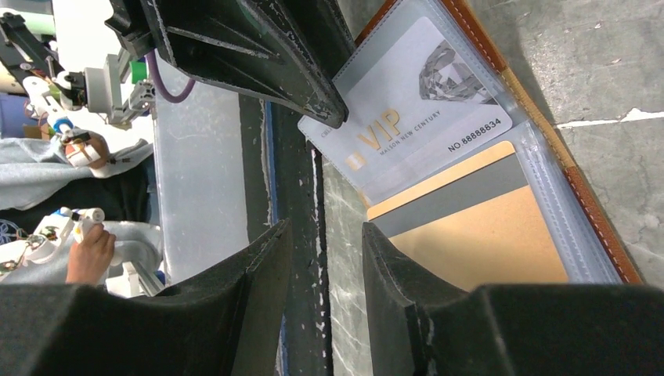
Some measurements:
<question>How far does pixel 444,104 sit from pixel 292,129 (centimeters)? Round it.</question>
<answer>15 cm</answer>
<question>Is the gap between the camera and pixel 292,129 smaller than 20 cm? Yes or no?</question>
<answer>No.</answer>
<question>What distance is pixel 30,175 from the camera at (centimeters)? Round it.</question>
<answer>That's 92 cm.</answer>
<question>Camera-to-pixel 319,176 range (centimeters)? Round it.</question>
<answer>24 cm or so.</answer>
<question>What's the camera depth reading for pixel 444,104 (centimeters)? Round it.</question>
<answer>Depth: 14 cm.</answer>
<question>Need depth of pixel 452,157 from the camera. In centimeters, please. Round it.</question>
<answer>The depth is 14 cm.</answer>
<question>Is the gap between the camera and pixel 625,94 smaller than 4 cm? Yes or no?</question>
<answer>No.</answer>
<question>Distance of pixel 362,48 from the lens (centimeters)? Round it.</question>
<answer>The depth is 15 cm.</answer>
